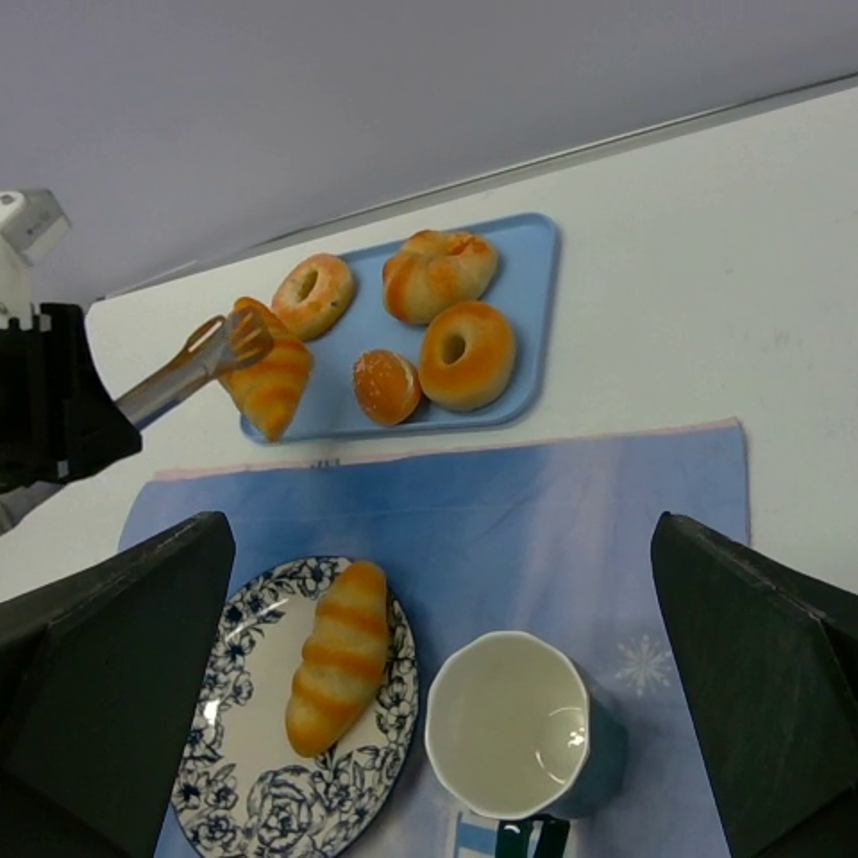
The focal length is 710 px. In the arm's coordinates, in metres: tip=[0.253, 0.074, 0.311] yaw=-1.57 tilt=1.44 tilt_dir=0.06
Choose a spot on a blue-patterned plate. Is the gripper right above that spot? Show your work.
Blue-patterned plate: at (254, 799)
Going straight down, the gripper lands at: (695, 737)
Gap right in the image ~ -0.296 m
Gap up in the image ~ -0.021 m
Image right, in the arm's axes = (cos(yaw), sin(yaw)) = (cos(-1.57), sin(-1.57)) = (0.001, -1.000)
Image up, in the arm's axes = (-sin(yaw), cos(yaw)) = (1.000, 0.001)
Move = gap right * image right + gap up * image up = -0.296 * (0.001, -1.000) + (-0.021) * (1.000, 0.001) = (-0.021, 0.296) m
Target = tip + move = (0.253, 0.074) + (-0.021, 0.296) = (0.232, 0.370) m
Length of the move = sqrt((-0.021)**2 + 0.296**2) = 0.297 m
Lined up (within 0.02 m)? 0.297 >= 0.02, so no
